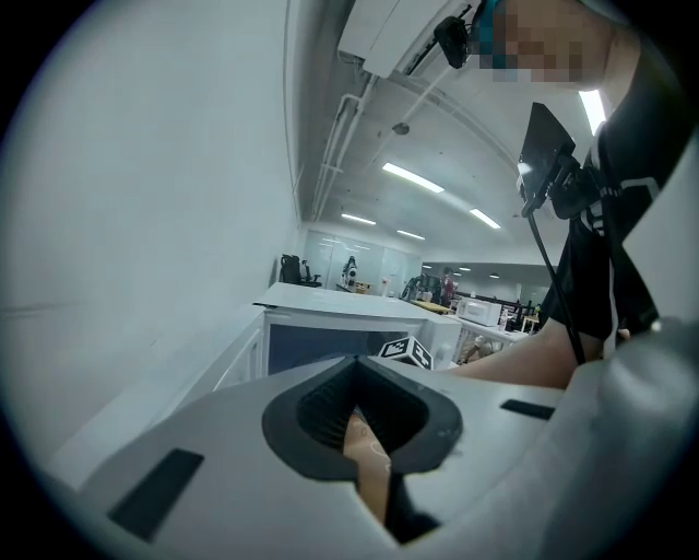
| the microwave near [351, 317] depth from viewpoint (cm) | 28.9 |
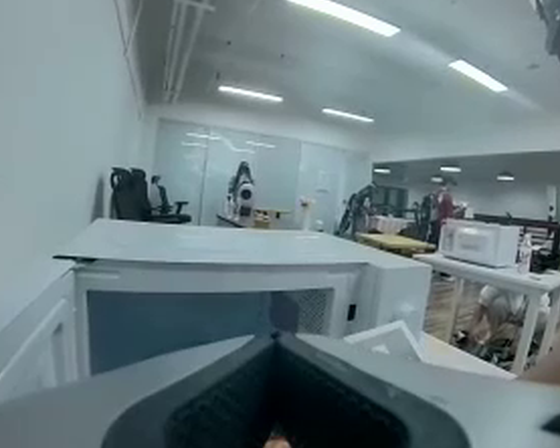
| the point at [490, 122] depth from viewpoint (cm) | 471.2 |
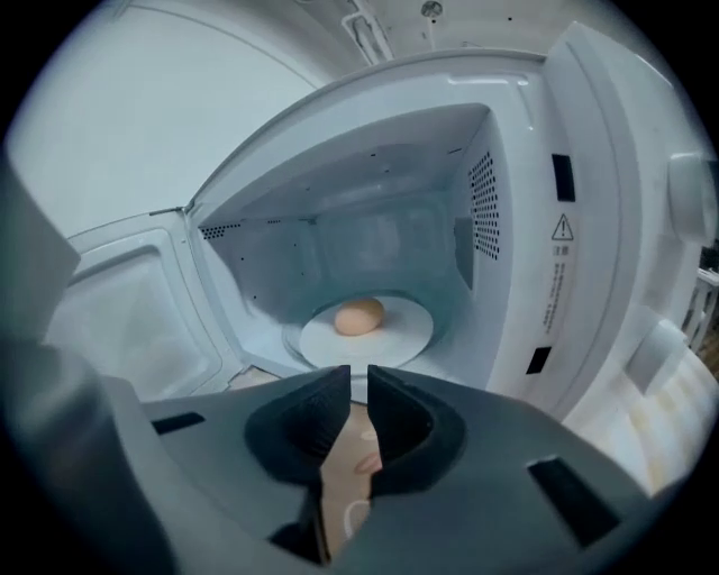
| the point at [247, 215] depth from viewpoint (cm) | 19.8 |
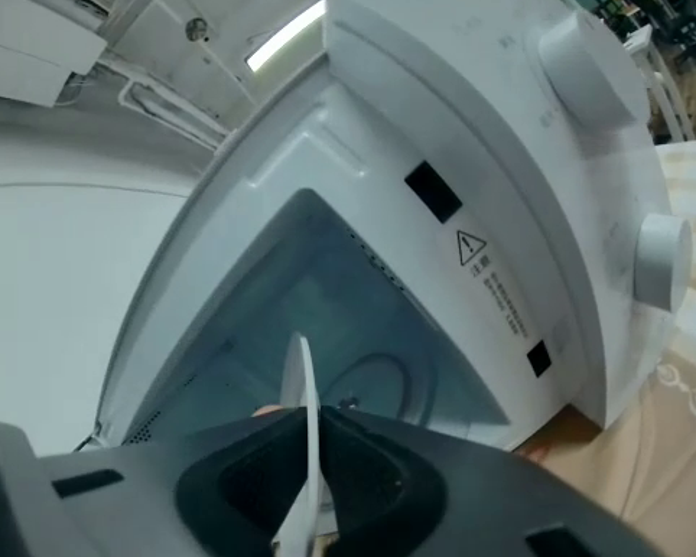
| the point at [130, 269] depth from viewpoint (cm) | 60.0 |
